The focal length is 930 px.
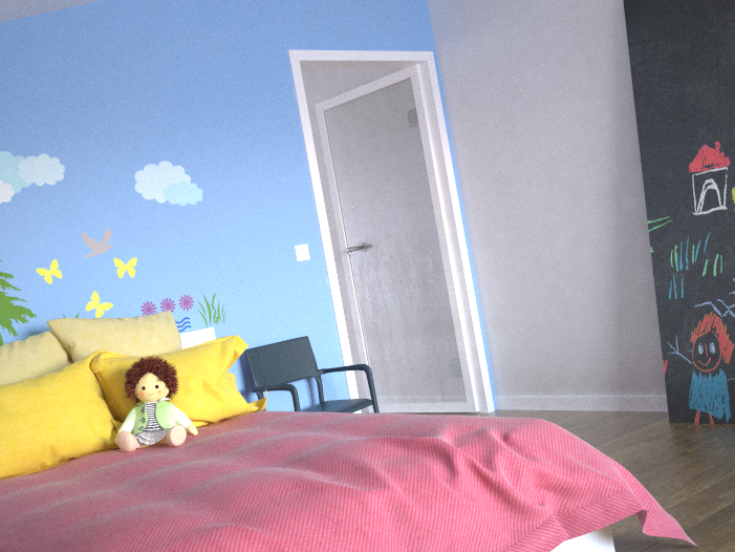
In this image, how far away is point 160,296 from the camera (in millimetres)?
4200

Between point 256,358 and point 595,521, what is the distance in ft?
7.47

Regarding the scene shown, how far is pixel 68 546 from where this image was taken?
207 centimetres

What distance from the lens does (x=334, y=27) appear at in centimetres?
502

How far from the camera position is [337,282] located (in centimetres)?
483

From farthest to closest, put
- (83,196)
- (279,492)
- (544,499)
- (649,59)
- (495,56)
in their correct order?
(495,56), (649,59), (83,196), (544,499), (279,492)

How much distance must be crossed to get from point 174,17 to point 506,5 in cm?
179

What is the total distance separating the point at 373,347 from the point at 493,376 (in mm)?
902

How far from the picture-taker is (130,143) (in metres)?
4.19

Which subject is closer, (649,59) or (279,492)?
(279,492)

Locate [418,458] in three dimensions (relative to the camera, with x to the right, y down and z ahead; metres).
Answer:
(0.13, 0.48, 2.43)

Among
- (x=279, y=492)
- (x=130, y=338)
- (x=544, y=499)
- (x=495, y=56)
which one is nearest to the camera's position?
(x=279, y=492)

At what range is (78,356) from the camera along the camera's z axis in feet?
11.8

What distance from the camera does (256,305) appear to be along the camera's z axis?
178 inches

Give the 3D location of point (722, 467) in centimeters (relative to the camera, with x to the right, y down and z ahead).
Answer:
(131, 71, 345)

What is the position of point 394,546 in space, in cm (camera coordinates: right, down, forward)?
(6, 63, 215)

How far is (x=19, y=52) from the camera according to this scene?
391 cm

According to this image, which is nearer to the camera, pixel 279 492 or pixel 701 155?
pixel 279 492

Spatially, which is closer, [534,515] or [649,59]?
[534,515]

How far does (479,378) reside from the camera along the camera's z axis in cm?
545

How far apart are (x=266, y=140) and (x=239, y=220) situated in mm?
456

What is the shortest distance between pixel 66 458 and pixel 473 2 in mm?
3387

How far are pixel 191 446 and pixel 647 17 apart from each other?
114 inches
